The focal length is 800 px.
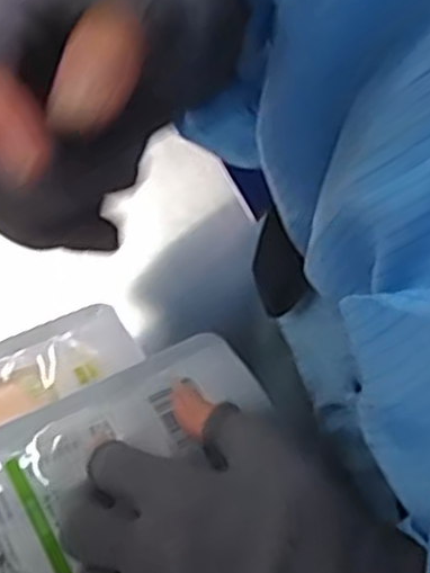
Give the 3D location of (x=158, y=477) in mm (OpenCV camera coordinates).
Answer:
(-24, 80, 334)

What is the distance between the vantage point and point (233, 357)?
422 mm

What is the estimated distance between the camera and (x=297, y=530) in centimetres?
31.9

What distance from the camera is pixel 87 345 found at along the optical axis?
0.449 meters

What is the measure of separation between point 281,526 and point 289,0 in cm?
19.3

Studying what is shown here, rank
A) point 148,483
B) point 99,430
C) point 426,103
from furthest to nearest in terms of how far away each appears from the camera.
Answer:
point 99,430 → point 148,483 → point 426,103

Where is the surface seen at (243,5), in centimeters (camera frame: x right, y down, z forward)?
(0.9, -10.0, 28.8)

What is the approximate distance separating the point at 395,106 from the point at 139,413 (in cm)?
20.4

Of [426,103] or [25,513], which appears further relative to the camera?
[25,513]

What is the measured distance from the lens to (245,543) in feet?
1.023

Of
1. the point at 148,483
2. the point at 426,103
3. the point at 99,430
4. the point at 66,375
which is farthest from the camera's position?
the point at 66,375

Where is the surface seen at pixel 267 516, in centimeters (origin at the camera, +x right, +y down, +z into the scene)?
(1.9, 8.9, 31.5)

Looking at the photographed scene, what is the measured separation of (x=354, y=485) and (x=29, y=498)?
176 mm

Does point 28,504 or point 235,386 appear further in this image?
point 235,386

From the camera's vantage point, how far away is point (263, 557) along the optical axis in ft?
1.026

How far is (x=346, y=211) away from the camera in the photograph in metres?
0.284

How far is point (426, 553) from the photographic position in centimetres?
31.4

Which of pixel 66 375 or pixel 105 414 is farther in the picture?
pixel 66 375

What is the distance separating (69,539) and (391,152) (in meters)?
0.195

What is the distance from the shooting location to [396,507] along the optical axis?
0.415m

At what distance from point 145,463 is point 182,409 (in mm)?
36

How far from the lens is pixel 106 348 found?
17.65 inches
